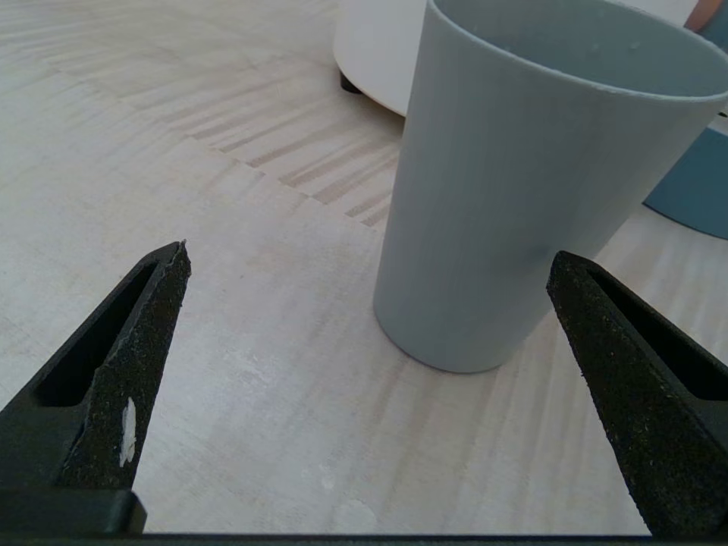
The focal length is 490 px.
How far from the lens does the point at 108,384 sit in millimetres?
81

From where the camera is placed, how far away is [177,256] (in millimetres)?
125

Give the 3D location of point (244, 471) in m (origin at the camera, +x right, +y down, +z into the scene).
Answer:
(-0.038, 0.062, 0.151)

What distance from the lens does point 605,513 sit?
163mm

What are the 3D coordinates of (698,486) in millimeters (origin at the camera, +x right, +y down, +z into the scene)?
(52, 33, 79)

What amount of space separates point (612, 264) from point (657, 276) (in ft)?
0.076

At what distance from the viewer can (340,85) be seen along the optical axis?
37.4 cm

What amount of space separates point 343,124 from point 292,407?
216 millimetres

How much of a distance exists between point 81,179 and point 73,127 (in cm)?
5.8

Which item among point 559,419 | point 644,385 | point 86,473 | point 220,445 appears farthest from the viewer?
point 559,419

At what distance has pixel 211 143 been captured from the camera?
0.944 ft

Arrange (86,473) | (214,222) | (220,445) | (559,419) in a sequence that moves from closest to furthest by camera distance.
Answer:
(86,473) < (220,445) < (559,419) < (214,222)

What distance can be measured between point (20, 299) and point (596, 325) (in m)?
0.200

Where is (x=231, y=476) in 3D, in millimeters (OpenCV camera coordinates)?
(-41, 63, 149)

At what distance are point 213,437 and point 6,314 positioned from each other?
0.319ft

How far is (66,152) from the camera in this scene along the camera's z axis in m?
0.258

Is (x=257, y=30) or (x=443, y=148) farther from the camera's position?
(x=257, y=30)

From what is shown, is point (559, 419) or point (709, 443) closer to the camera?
point (709, 443)

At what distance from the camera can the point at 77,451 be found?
0.231ft

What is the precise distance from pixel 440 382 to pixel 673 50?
130mm

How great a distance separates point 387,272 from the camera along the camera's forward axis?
0.188 metres

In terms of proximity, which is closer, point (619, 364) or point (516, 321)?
point (619, 364)

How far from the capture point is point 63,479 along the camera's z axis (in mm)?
66
